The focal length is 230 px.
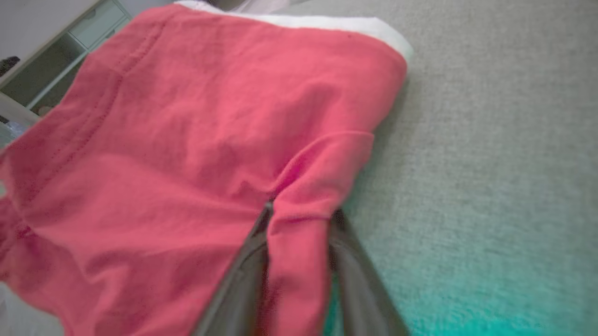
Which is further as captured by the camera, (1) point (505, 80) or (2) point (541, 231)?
(1) point (505, 80)

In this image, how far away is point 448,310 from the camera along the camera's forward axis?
2.68 inches

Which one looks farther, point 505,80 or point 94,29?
point 94,29

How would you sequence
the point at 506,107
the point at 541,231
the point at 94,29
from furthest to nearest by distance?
the point at 94,29, the point at 506,107, the point at 541,231

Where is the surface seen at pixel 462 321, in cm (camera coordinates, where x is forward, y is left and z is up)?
(6.5, -4.7, -3.9)

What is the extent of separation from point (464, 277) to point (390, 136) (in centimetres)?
6.2

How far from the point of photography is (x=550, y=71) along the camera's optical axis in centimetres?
8.8

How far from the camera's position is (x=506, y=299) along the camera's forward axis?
63mm

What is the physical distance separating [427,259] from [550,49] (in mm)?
109

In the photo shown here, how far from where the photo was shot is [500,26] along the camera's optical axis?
111mm

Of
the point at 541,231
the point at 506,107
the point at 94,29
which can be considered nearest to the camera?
the point at 541,231

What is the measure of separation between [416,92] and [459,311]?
9.4 cm

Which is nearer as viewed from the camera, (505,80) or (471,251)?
(471,251)

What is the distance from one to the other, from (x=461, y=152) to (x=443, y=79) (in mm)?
43

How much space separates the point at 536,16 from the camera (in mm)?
105

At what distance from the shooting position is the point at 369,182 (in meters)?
0.10

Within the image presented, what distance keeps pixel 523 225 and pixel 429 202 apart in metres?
0.03

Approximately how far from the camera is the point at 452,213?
79mm

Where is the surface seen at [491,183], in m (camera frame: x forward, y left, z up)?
(0.078, -0.067, 0.001)

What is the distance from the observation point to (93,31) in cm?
148.2

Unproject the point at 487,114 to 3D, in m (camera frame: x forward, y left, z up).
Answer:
(0.091, -0.076, 0.029)

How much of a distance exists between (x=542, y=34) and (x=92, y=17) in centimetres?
230.7

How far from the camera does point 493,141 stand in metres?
0.09
